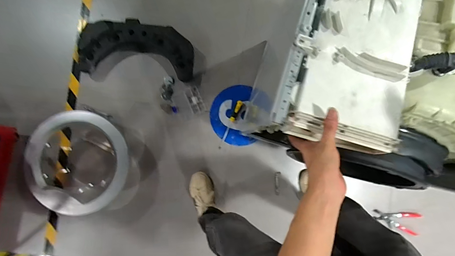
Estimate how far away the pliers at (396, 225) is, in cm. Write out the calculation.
Opposite edges: (373, 210), (417, 234)
Physical size across the view ≈ 24.3 cm
Apparent size = √((417 - 373)² + (234 - 210)²) = 50 px
Focal length ≈ 250 px
Distance = focal length · physical size / apparent size = 250 · 24.3 / 50 = 121.5 cm
